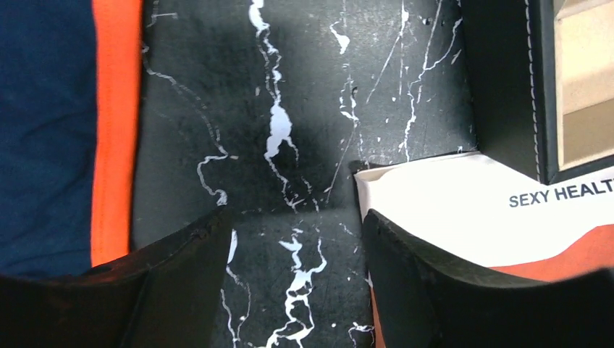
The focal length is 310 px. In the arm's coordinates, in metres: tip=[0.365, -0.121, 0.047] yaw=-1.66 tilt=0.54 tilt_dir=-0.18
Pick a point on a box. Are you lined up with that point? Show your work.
Box: pixel (540, 41)
Going straight down, the gripper lands at: (294, 192)
Gap right in the picture ≈ 0.085 m
Gap up in the picture ≈ 0.075 m
Picture right, in the arm's axes = (cos(yaw), sin(yaw)) = (cos(-1.66), sin(-1.66)) = (-0.089, -0.996)
Picture up, in the arm's axes = (-sin(yaw), cos(yaw)) = (0.996, -0.089)
Move = gap right × picture right + gap up × picture up = 0.085 × (-0.089, -0.996) + 0.075 × (0.996, -0.089) = (0.067, -0.091) m
Target = tip + move = (0.365, -0.121) + (0.067, -0.091) = (0.432, -0.212) m
Length of the move = √(0.067² + (-0.091)²) = 0.113 m
Lined up (within 0.02 m)? 0.113 ≥ 0.02, so no
